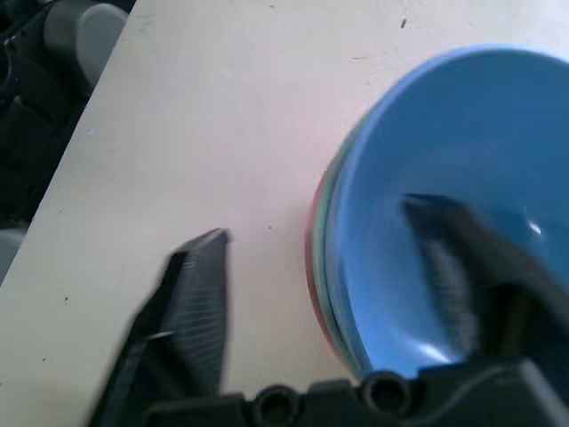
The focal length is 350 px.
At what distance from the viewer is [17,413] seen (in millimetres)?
149

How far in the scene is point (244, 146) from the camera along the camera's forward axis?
17.7cm

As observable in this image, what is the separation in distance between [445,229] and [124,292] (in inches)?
5.57

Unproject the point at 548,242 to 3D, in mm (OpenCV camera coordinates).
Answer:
(106, 12, 137)

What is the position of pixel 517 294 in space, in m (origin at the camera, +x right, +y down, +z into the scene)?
(0.045, 0.015, 0.065)

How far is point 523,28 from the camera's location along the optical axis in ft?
0.686

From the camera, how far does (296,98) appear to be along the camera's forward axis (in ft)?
0.604

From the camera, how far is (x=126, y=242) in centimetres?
16.8

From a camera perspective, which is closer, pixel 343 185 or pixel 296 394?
pixel 296 394

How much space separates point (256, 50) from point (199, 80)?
35 mm

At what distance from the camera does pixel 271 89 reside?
0.184m

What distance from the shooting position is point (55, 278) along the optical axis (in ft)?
0.527

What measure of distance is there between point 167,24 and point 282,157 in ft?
0.332

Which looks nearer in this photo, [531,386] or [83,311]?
[531,386]

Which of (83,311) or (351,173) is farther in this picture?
(83,311)

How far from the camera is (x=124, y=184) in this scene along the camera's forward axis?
174 mm

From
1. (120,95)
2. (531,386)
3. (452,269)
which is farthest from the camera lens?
(120,95)

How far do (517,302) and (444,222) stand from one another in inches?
0.93

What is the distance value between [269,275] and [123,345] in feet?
0.329

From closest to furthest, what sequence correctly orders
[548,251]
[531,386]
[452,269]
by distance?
[531,386]
[452,269]
[548,251]

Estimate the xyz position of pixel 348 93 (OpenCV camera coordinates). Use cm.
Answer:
(3.7, -6.4, 18.9)

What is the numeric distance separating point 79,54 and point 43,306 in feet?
0.514

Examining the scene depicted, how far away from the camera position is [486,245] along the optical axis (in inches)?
2.88
